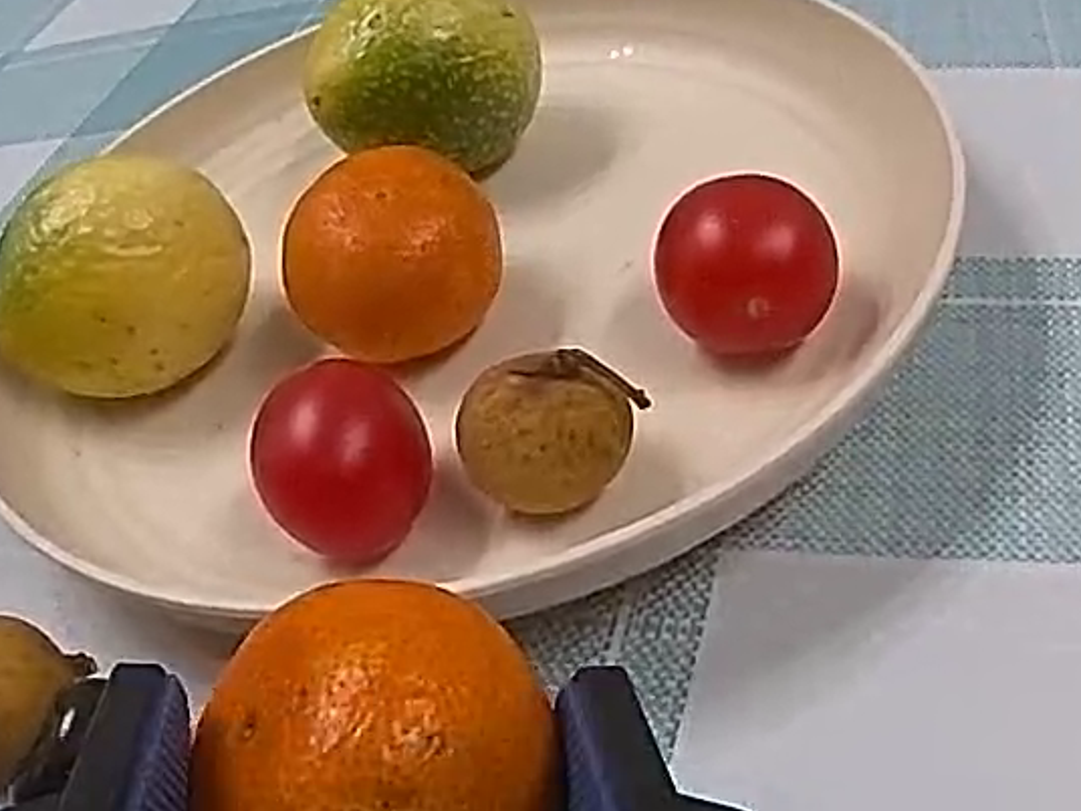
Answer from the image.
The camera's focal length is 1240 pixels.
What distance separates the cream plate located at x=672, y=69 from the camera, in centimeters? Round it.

27

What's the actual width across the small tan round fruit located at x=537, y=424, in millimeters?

26

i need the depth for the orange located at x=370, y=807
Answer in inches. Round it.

4

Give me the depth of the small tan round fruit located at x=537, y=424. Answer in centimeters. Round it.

18

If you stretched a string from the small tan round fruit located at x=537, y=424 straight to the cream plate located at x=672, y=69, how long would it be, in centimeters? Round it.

13

